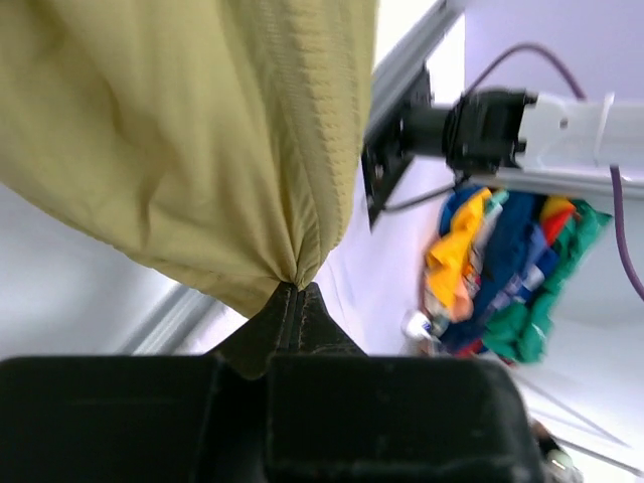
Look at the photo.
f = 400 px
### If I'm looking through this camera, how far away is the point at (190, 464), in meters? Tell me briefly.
Around 0.033 meters.

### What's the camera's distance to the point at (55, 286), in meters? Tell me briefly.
0.185 meters, roughly.

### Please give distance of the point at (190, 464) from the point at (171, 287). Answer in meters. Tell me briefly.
Close to 0.226 meters.

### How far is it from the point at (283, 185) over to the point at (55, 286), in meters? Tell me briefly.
0.124 meters or so.

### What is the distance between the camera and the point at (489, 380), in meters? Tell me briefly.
Somewhere near 0.033 meters.

